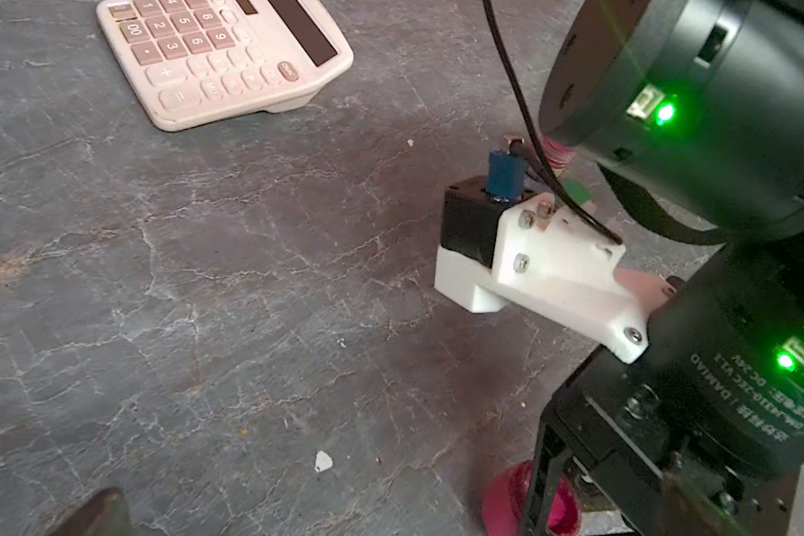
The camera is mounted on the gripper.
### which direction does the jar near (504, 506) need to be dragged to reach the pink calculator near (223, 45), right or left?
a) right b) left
b

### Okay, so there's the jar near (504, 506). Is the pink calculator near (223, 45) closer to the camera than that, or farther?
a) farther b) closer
a

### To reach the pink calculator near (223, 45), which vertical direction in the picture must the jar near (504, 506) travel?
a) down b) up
b

